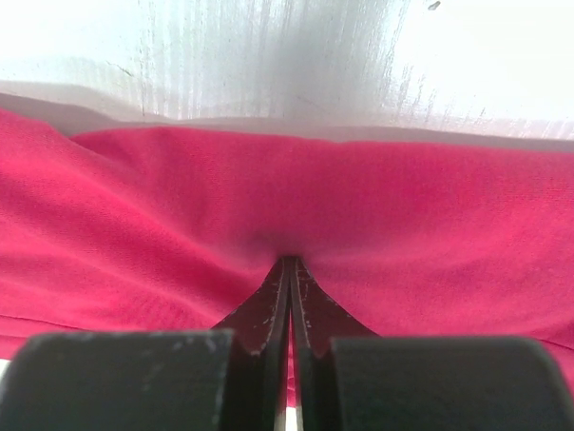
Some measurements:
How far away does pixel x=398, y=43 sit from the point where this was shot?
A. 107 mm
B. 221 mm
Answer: A
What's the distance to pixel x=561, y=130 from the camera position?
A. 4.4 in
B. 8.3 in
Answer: A
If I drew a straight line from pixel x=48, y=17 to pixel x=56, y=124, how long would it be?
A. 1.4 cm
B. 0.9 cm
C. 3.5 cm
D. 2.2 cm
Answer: C
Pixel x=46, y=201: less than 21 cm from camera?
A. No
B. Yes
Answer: B
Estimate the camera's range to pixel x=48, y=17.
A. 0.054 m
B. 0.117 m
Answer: B
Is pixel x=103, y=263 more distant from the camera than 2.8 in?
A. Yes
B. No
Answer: A
